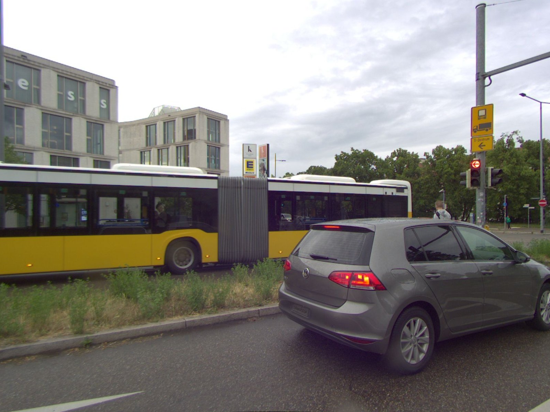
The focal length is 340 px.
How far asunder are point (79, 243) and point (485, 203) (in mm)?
54568

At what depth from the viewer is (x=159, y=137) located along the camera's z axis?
5323 centimetres

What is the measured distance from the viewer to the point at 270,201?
1105 cm

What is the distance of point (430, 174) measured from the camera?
58005mm

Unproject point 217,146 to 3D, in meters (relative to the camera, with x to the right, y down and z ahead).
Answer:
(-9.07, -9.01, 53.20)

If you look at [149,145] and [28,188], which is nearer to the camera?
[28,188]

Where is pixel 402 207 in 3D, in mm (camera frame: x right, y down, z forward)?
(5287, 52, 14027)

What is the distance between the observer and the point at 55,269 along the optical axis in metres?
8.35

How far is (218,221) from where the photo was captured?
12.3 metres

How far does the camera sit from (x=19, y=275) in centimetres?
919

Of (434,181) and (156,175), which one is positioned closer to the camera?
(156,175)

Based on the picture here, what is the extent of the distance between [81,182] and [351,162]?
187 ft

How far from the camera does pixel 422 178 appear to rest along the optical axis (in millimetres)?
57389

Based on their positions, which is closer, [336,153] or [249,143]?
[249,143]

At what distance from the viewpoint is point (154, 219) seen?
9466mm

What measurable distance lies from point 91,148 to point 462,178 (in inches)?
1618

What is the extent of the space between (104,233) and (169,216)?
2.54 meters

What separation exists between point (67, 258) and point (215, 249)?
3.78 m

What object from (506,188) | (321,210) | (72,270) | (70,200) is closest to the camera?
(72,270)

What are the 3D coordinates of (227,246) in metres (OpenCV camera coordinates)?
(-1.45, 1.18, 10.30)

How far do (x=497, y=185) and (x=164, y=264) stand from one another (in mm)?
51689

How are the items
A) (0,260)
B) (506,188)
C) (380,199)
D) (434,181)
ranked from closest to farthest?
(0,260) < (380,199) < (506,188) < (434,181)

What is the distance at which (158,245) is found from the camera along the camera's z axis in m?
9.42
